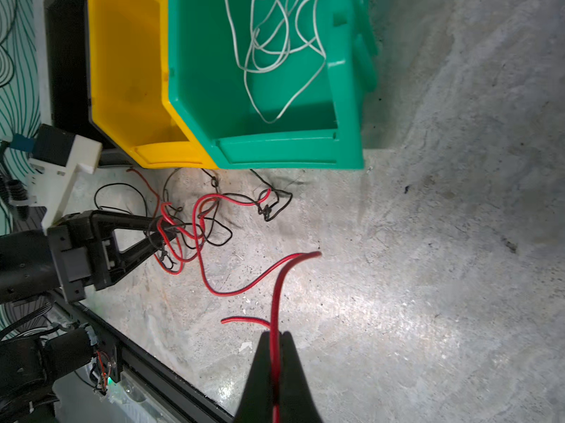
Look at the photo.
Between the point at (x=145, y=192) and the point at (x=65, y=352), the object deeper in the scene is the point at (x=65, y=352).
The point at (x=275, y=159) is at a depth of one hundred seventy millimetres.
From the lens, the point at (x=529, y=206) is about one hundred thirty-two millimetres away.
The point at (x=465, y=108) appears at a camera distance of one hundred forty-two millimetres.
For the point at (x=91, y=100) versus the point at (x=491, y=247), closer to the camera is the point at (x=491, y=247).
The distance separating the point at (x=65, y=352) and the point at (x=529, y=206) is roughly six hundred millimetres.
